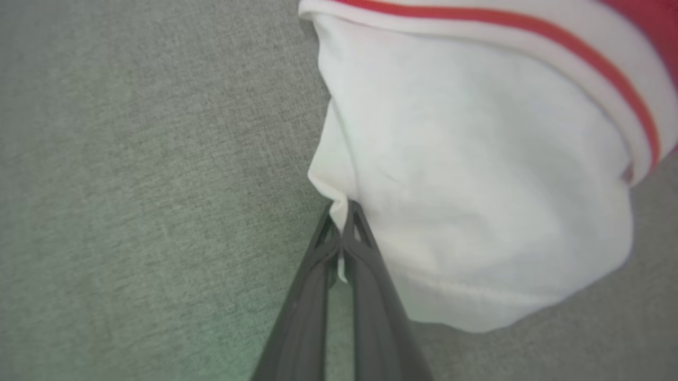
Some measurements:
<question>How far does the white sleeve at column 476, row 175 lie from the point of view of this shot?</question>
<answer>about 0.101 metres</answer>
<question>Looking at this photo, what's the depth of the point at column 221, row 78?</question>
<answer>about 0.104 metres</answer>
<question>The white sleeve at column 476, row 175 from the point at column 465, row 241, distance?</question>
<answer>about 0.027 metres</answer>
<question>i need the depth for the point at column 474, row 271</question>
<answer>about 0.096 metres</answer>
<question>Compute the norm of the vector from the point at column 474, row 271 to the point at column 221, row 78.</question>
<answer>about 0.126 metres</answer>
